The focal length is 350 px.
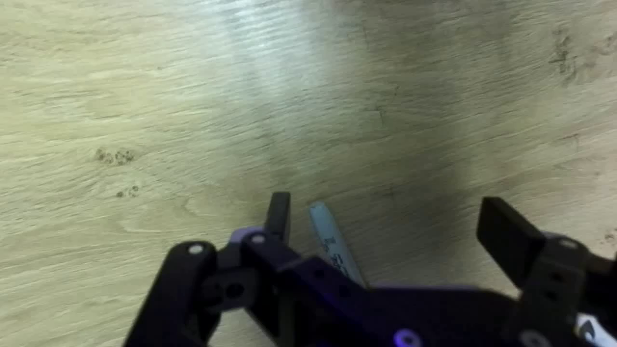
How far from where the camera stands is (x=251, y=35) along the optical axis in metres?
0.235

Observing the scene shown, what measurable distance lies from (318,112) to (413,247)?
0.136 meters

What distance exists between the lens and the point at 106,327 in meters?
0.279

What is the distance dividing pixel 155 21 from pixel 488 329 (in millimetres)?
243

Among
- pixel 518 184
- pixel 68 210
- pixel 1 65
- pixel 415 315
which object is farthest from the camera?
pixel 518 184

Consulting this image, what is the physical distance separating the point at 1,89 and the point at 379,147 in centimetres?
25.6

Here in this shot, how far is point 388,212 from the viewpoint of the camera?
0.279m

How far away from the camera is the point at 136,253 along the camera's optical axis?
26.6 cm

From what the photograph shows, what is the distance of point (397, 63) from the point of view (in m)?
0.250

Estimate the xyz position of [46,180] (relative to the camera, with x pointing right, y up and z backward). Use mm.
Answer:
(-183, -4, -245)

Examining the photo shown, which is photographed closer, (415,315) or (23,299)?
(415,315)

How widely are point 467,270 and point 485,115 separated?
131 mm

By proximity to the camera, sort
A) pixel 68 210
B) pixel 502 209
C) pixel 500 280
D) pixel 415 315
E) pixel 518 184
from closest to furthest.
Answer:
pixel 415 315, pixel 502 209, pixel 68 210, pixel 518 184, pixel 500 280

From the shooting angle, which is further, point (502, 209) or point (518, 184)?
point (518, 184)

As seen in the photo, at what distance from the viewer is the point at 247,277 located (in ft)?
0.374

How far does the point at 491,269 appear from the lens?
30.3 centimetres

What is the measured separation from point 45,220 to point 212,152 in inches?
5.07

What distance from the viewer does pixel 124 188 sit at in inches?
9.93

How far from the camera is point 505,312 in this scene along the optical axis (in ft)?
0.283

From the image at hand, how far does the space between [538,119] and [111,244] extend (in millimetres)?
336

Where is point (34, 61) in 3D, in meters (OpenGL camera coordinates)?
(-0.176, 0.072, -0.226)

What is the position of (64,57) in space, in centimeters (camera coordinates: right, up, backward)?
(-15.8, 7.5, -22.7)
